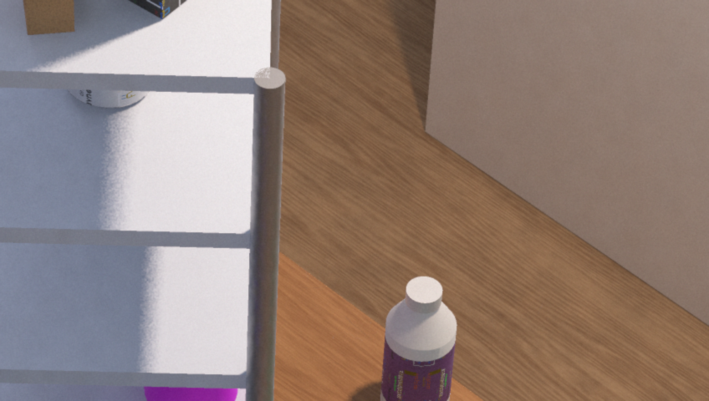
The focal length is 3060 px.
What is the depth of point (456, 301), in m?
3.876
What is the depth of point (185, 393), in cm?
235.0
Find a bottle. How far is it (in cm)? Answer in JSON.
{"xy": [419, 346], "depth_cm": 252.8}
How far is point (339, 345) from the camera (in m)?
2.658
